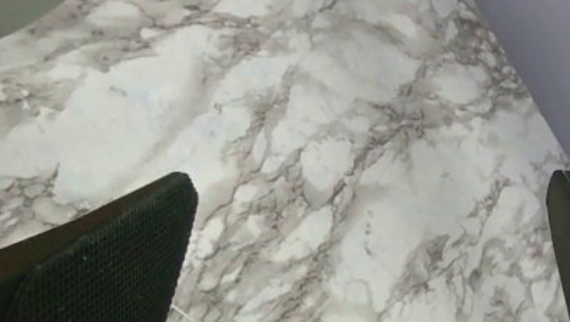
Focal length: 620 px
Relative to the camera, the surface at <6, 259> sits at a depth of 10.2 cm.
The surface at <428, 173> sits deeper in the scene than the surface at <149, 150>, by 15.8 cm.
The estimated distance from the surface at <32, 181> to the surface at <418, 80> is 40.8 cm.
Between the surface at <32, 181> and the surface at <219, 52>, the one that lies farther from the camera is the surface at <219, 52>.
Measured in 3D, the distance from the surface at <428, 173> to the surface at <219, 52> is 24.6 cm.
